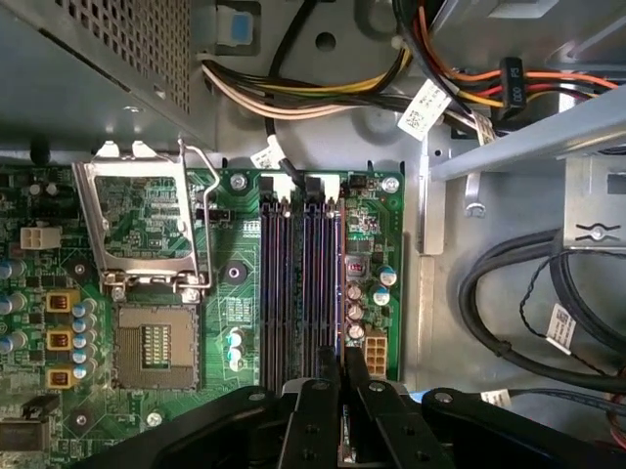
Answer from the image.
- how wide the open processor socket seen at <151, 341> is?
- Somewhere near 4 centimeters.
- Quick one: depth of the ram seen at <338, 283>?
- Close to 18 centimeters.
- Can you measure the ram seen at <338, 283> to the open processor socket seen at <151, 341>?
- It comes to 10 centimeters.
